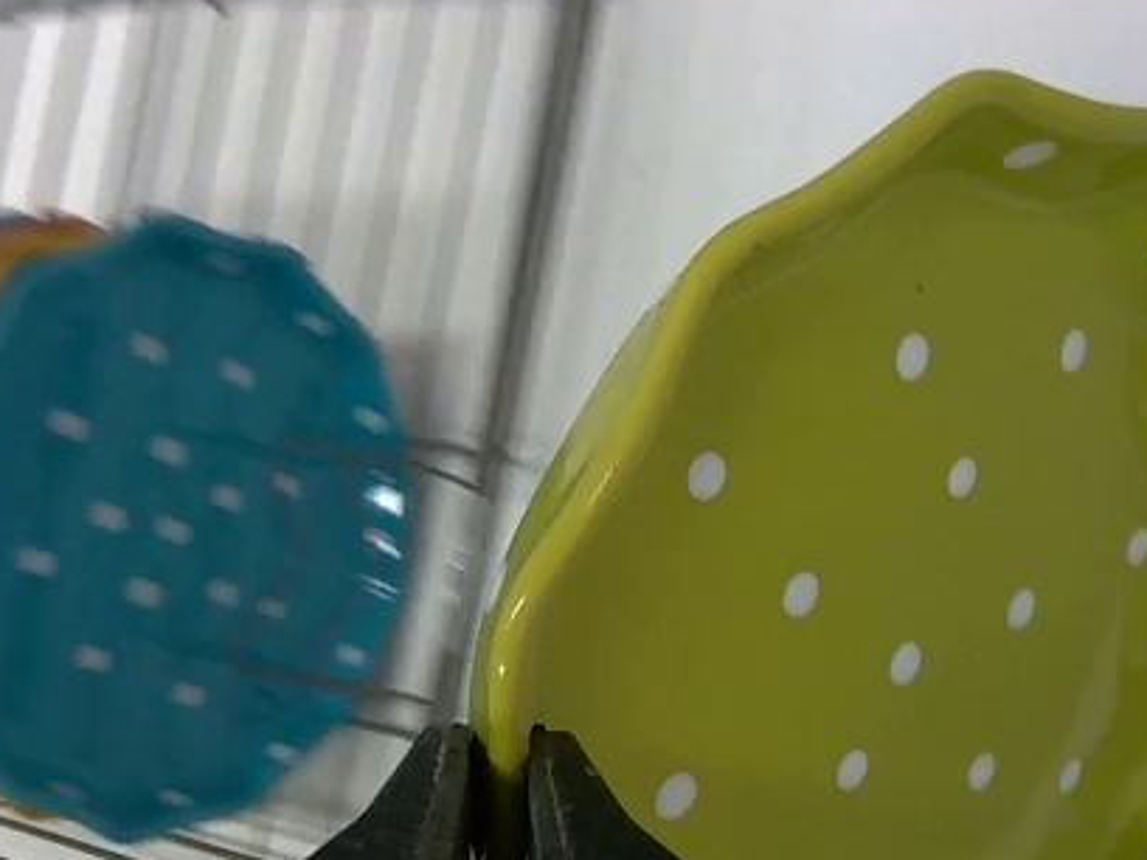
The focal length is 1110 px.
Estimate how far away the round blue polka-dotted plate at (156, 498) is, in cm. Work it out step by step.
Actual size ≈ 18.0 cm
Edge pixels: (70, 254), (232, 807)
Size in pixels = √((232 − 70)² + (807 − 254)²) = 576 px
Depth = focal length × actual size ÷ size in pixels = 1110 × 18.0 ÷ 576 = 34.7 cm
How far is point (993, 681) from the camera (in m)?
0.190
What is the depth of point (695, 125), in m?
0.422
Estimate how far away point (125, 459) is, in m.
0.325
